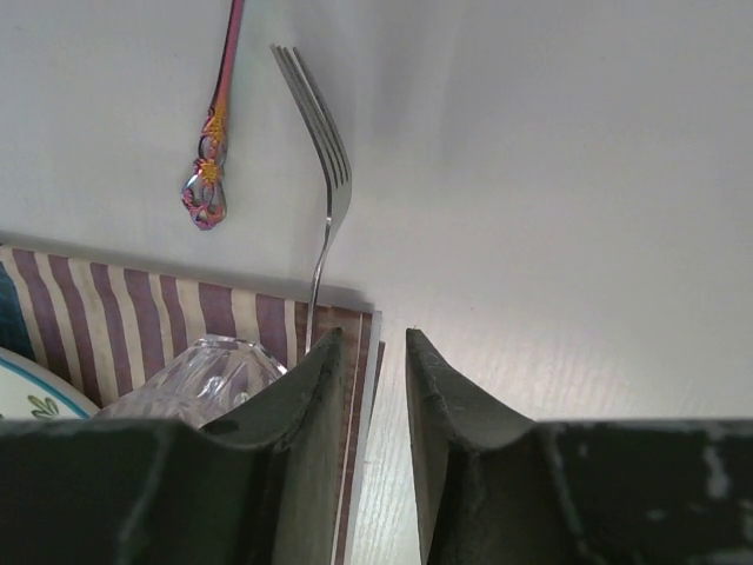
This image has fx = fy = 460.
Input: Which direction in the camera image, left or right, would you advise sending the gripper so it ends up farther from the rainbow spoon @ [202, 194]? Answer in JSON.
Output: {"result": "right"}
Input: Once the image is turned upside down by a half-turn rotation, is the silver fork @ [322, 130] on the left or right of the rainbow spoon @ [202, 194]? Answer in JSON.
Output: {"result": "left"}
